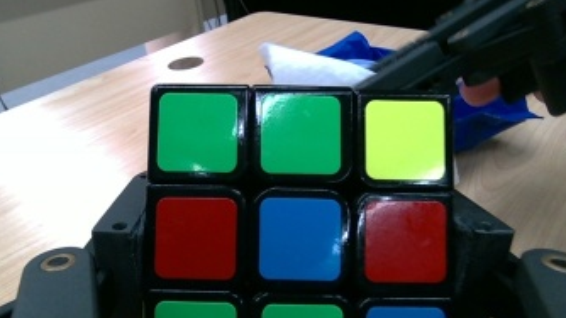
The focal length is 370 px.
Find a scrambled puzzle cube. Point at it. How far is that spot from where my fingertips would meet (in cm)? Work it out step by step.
Where the fingertips would meet: at (276, 192), depth ≈ 11.2 cm
Scrambled puzzle cube: at (297, 257), depth ≈ 7.3 cm
Forward = object depth - fingertip depth = 7.3 - 11.2 = -3.9 cm
Right of the fingertips ≈ 0.1 cm
Down from the fingertips ≈ 1.2 cm
Distance = √(forward² + right² + down²) = √((-3.9)² + 0.1² + 1.2²) = 4.1 cm
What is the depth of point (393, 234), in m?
0.07
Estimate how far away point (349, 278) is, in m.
0.07
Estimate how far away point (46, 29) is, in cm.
137.6
